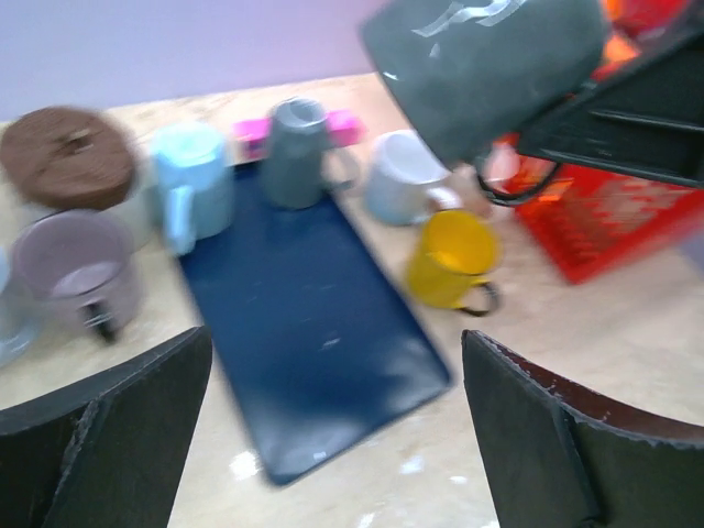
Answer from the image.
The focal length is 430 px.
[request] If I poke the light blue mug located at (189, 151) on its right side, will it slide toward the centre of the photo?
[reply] No.
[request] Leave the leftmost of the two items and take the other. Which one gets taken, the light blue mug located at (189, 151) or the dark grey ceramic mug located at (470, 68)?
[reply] The dark grey ceramic mug.
